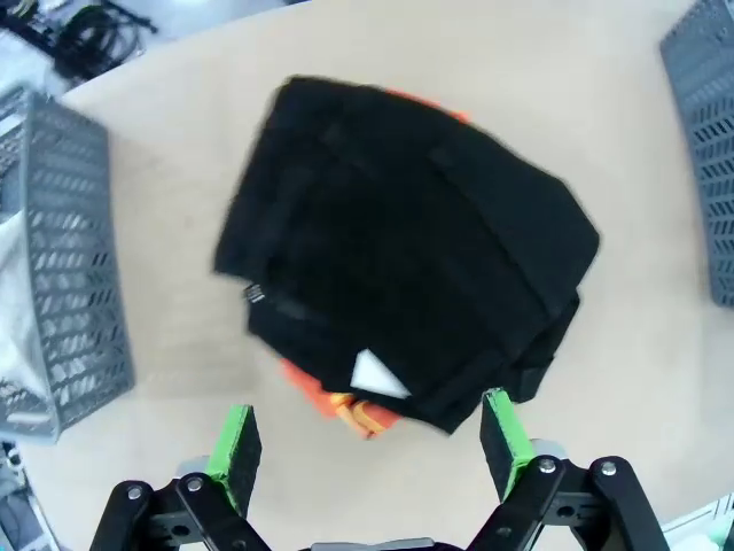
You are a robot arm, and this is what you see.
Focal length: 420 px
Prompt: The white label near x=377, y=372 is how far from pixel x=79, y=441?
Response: 395 millimeters

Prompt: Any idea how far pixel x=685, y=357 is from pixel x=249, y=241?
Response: 392 millimeters

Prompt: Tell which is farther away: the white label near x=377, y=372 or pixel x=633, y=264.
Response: Pixel x=633, y=264

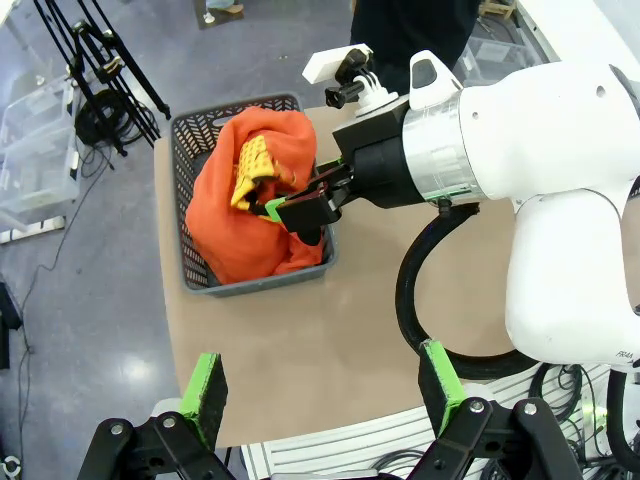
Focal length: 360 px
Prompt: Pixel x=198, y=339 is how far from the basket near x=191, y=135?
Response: 357 millimeters

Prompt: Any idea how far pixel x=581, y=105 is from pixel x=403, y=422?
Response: 693 millimeters

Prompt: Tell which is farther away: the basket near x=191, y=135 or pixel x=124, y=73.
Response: Pixel x=124, y=73

